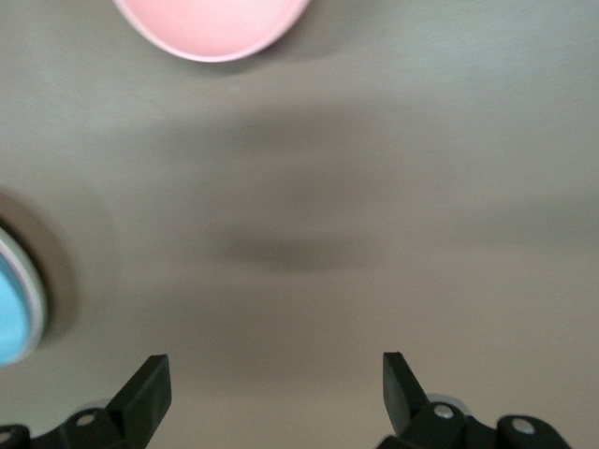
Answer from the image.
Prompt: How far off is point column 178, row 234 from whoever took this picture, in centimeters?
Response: The depth is 33.1 centimeters.

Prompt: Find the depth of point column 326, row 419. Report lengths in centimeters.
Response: It's 37.8 centimeters away.

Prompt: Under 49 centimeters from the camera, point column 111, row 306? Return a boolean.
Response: True

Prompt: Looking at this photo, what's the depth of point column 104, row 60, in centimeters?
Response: It's 28.7 centimeters away.

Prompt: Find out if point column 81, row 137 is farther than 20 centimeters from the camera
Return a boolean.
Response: True

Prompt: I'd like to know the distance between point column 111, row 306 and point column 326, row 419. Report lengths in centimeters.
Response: Close to 25.4 centimeters.

